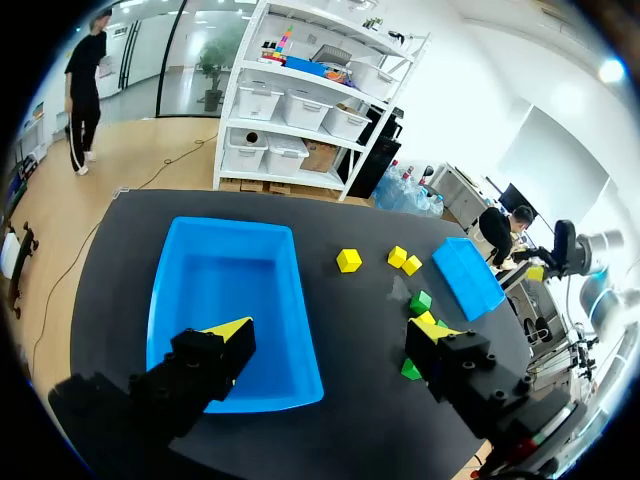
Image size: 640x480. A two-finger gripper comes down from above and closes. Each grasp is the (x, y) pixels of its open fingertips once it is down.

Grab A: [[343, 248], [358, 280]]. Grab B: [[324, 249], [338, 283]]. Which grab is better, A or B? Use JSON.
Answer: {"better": "A", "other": "misses"}

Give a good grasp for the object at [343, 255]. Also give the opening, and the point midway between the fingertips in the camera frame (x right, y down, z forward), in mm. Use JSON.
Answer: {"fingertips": [[327, 252], [364, 278]], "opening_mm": 81, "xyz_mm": [29, 38, 379]}

